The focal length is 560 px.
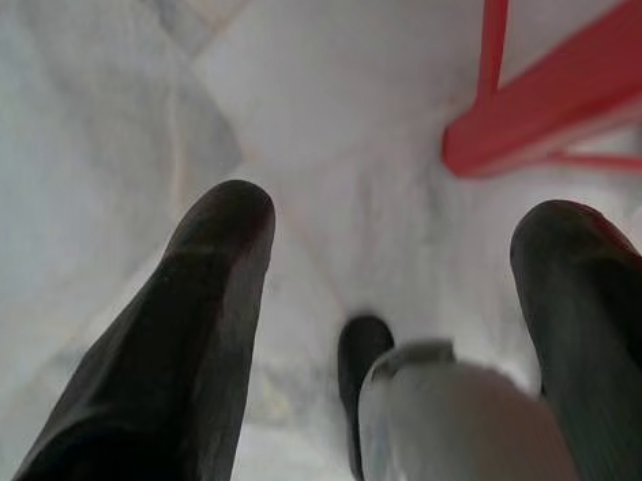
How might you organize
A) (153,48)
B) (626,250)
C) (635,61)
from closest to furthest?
1. (626,250)
2. (635,61)
3. (153,48)

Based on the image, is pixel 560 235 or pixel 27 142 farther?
pixel 27 142

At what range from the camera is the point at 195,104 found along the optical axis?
0.671 m

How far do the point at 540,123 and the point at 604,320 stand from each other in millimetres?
429

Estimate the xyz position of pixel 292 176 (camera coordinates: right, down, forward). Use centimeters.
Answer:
(-3.5, -7.8, 67.2)

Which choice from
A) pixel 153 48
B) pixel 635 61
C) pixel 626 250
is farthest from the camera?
pixel 153 48

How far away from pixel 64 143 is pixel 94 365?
0.684m

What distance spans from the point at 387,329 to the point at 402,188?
0.170m

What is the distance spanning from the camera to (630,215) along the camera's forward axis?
26.91 inches

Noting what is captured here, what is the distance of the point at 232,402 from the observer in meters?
0.081

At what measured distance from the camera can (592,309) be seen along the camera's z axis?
0.244 ft

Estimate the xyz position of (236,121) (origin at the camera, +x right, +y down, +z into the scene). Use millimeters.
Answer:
(-103, -144, 671)

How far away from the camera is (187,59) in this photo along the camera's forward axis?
66.9 cm

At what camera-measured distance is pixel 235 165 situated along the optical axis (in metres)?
0.673

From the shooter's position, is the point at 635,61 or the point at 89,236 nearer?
the point at 635,61

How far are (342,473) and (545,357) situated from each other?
64.9cm

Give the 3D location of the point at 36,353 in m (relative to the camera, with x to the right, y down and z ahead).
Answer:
(-0.337, 0.133, 0.684)

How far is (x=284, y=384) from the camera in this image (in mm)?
679

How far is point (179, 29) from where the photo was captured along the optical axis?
0.667 m

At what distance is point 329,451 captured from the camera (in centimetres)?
68.3

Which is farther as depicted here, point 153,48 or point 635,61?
point 153,48

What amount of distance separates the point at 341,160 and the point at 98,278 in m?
0.323

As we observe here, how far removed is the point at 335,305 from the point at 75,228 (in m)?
0.324
